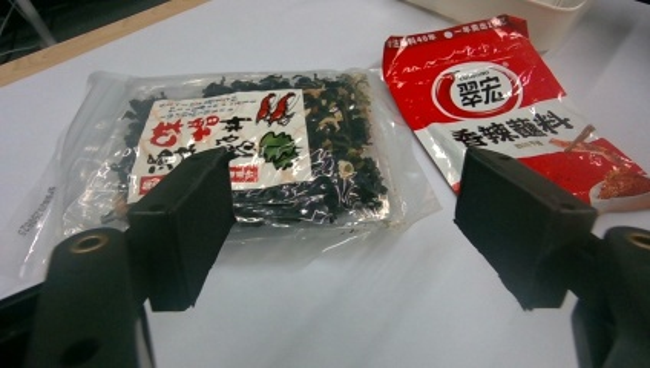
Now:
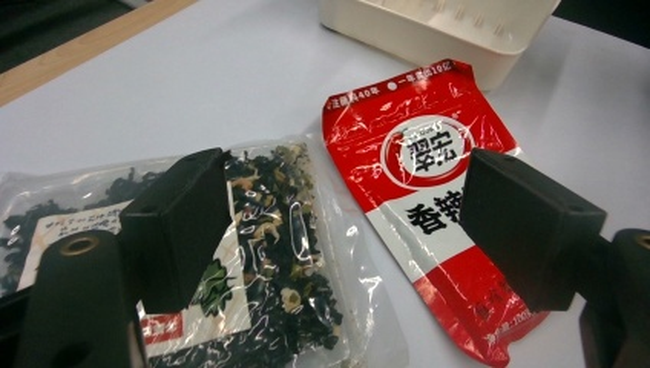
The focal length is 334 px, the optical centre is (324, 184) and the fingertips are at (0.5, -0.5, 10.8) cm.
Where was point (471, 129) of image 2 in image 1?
[520, 76]
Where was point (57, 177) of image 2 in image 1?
[166, 78]
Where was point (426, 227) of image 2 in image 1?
[468, 144]
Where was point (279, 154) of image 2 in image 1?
[343, 78]
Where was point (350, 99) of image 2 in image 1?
[409, 42]
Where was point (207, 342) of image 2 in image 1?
[277, 186]
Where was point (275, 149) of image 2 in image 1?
[340, 75]
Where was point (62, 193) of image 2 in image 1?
[170, 89]
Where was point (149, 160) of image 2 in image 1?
[236, 73]
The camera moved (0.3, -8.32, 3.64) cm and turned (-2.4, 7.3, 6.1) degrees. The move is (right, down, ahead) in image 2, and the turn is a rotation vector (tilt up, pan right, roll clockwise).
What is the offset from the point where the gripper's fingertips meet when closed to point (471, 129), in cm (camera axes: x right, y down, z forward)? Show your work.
Same point in image 1: (520, 76)
Lens distortion: small
With the camera's turn undone = (520, 76) rotated by (2.4, -7.3, -6.1) degrees = (457, 50)
Shift in y = 50 - 129 = -79 px
Pixels from centre = 50 - 184 = -134 px
Depth = (focal length * move down - pixels from centre * move ahead) / shift = (334 * (-8.32) - (-134) * 3.64) / (-79) = (-2778.88 - (-487.76)) / (-79) = -2291.12 / (-79) = 29.0 cm
Right of the camera = (x - centre x) * depth / focal length = (471 - 324) * 29.0 / 334 = 12.8 cm
Down from the camera = (y - centre y) * depth / focal length = (129 - 184) * 29.0 / 334 = -4.8 cm
From the fingertips = (right, down, depth) - fingertips = (12.8, -4.8, 29.0) - (0.5, -0.5, 10.8) = (12.3, -4.3, 18.2) cm
Is that point where the fingertips would close? no
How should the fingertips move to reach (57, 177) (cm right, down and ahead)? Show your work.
Same point in image 1: (166, 78)
Lens distortion: small
With the camera's turn undone = (166, 78) rotated by (2.4, -7.3, -6.1) degrees = (95, 75)
Shift in y = 75 - 177 = -102 px
Pixels from centre = 75 - 184 = -109 px
Depth = (focal length * move down - pixels from centre * move ahead) / shift = (334 * (-8.32) - (-109) * 3.64) / (-102) = (-2778.88 - (-396.76)) / (-102) = -2382.12 / (-102) = 23.4 cm
Right of the camera ≈ -19.0 cm
Down from the camera ≈ -0.5 cm
From the fingertips = (right, down, depth) - fingertips = (-19.0, -0.5, 23.4) - (0.5, -0.5, 10.8) = (-19.5, 0.0, 12.6) cm
Is that point where the fingertips would close? no
